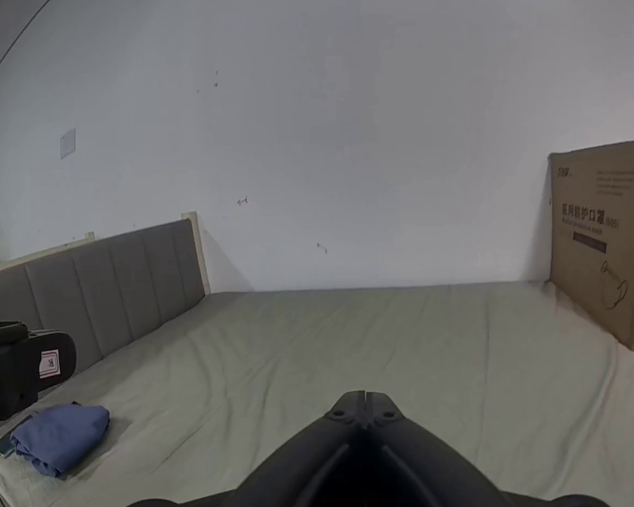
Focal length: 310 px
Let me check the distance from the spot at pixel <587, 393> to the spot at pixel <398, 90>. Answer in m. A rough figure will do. Looks like 1.11 m.
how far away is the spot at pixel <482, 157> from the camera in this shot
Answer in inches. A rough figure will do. It's roughly 39 in from the lens.
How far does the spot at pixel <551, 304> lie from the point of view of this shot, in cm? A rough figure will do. 77 cm.
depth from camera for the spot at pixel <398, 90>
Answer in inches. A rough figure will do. 41 in from the camera.
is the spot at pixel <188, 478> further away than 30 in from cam no
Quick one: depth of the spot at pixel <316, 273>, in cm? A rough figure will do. Estimated at 128 cm.
